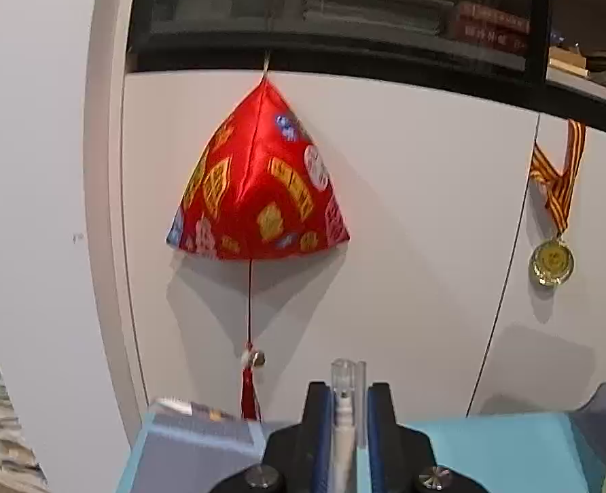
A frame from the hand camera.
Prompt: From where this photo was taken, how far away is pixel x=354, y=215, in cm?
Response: The depth of pixel x=354, y=215 is 50.9 cm.

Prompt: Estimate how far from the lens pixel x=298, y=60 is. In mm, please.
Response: Pixel x=298, y=60 has a depth from the camera of 461 mm.

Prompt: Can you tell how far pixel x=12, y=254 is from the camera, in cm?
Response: The camera sees pixel x=12, y=254 at a depth of 46.8 cm.

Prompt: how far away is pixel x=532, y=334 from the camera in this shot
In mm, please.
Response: The distance between the lens and pixel x=532, y=334 is 558 mm.

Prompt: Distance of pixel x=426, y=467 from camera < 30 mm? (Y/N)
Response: N

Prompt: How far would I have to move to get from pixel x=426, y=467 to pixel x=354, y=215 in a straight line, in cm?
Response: Measured in 3D, the distance from pixel x=426, y=467 to pixel x=354, y=215 is 44.1 cm.

